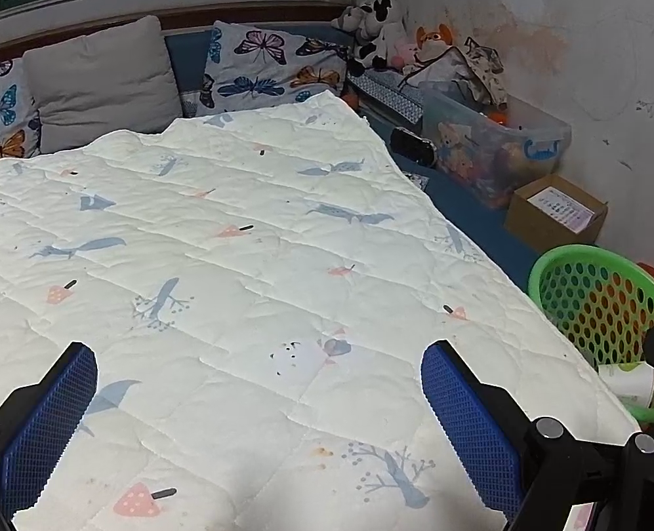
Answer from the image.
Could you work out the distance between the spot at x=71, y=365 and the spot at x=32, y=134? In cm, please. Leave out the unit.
166.6

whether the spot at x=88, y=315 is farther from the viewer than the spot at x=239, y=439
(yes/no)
yes

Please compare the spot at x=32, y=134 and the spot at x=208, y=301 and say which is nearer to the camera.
spot at x=208, y=301

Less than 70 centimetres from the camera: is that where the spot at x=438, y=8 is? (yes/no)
no

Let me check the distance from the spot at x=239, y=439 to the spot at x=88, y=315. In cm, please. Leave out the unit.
16.7

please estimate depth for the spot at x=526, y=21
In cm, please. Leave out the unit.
99.6

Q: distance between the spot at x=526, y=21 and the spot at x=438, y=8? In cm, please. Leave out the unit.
46.4

